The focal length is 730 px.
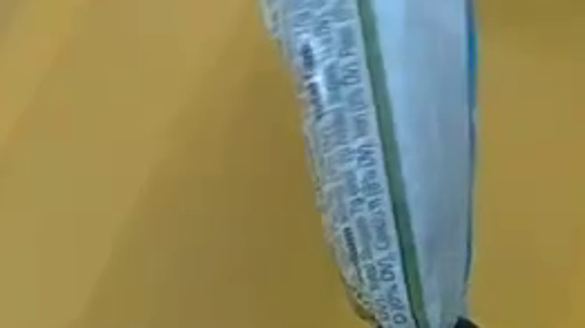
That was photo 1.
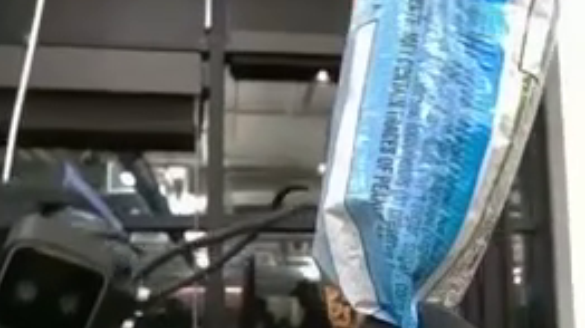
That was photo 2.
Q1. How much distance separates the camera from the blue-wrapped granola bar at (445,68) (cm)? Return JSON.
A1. {"estimate_cm": 11.3}

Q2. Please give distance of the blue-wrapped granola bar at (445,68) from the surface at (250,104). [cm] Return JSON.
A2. {"estimate_cm": 256.4}

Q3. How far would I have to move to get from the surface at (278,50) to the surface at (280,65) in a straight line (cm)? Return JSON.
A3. {"estimate_cm": 6.3}

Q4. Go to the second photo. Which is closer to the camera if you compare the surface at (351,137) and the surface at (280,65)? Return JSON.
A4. {"estimate": "surface at (351,137)"}

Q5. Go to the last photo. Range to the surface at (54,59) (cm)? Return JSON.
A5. {"estimate_cm": 250.5}

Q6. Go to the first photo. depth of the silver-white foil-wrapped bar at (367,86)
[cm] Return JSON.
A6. {"estimate_cm": 9.7}

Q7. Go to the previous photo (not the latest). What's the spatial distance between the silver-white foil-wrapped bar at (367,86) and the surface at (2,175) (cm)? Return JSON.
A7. {"estimate_cm": 9.9}

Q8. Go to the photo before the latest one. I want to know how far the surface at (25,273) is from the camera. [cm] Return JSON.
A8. {"estimate_cm": 15.8}

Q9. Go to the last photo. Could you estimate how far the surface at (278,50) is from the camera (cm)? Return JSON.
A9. {"estimate_cm": 243.3}

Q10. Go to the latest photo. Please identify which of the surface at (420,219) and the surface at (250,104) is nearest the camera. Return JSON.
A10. {"estimate": "surface at (420,219)"}

